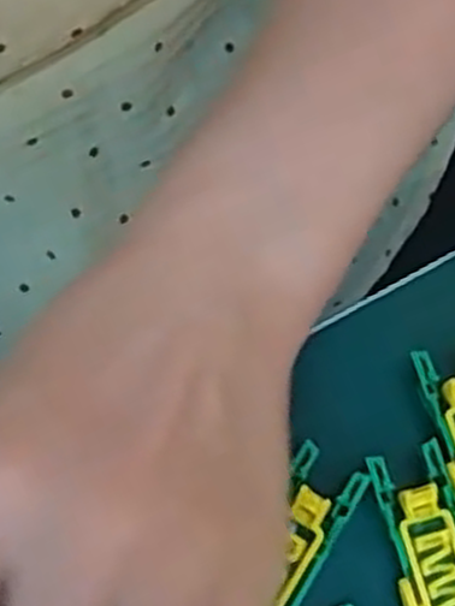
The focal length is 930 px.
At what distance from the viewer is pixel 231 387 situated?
0.650ft

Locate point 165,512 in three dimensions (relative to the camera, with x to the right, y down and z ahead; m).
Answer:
(-0.011, 0.038, 0.172)

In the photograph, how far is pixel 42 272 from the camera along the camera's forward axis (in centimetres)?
32.5

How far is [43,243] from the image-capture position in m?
0.315

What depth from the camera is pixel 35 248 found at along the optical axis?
31.7cm

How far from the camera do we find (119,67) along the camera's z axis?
28.3cm

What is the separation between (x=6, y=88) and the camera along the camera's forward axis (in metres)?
0.275

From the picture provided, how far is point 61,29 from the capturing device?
261 mm

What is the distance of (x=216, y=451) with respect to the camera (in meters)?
0.188

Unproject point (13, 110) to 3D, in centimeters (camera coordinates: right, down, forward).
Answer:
(-6.2, -5.7, 28.1)

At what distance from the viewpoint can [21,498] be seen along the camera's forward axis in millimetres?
164
